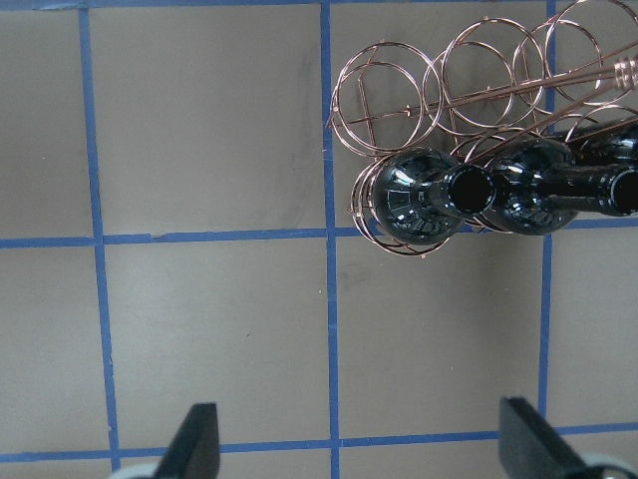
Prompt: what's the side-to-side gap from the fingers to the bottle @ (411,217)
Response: Right by 5.0 centimetres.

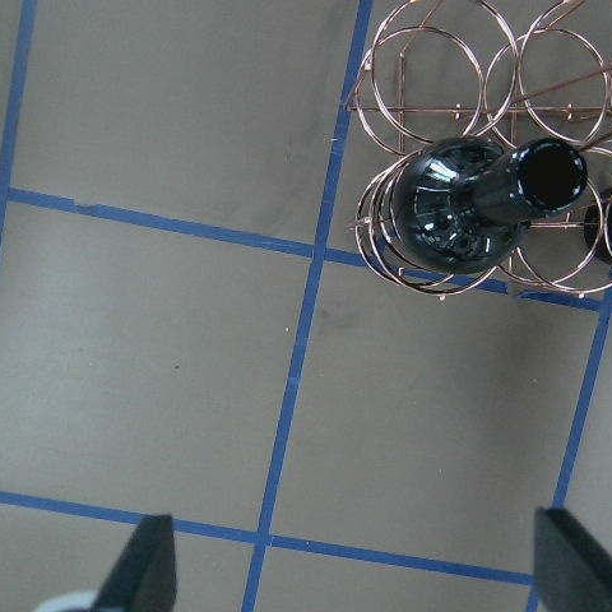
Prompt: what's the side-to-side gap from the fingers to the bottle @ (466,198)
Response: Right by 6.1 centimetres.

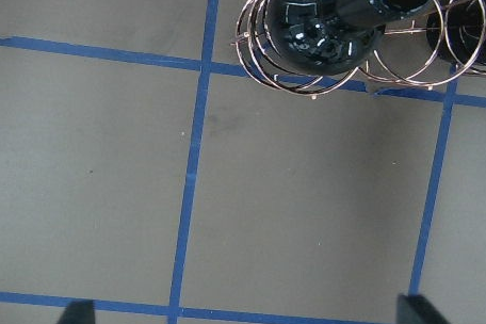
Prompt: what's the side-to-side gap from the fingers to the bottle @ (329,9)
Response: Right by 5.4 centimetres.

